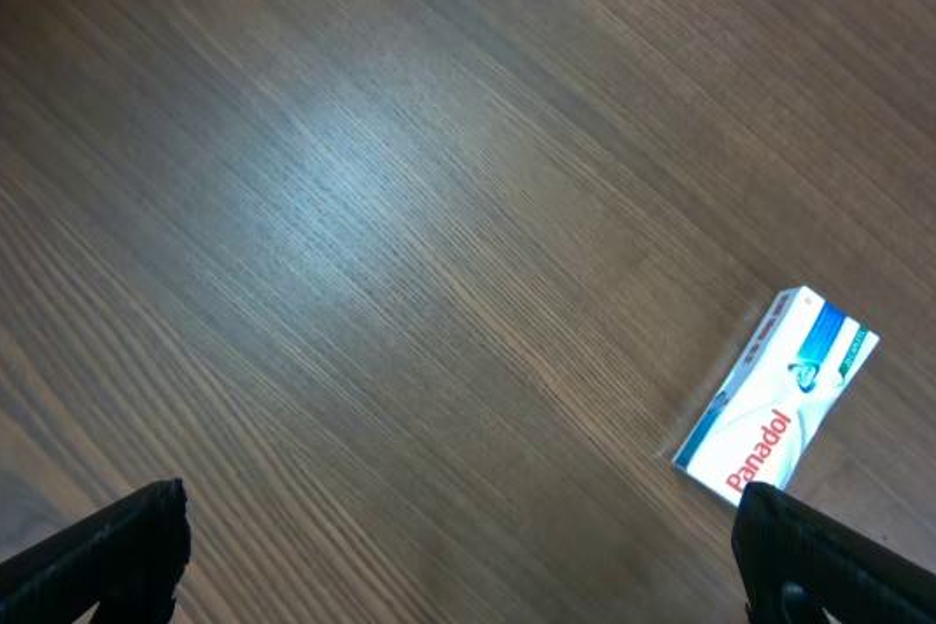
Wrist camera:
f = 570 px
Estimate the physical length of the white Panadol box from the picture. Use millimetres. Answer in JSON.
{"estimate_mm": 118}
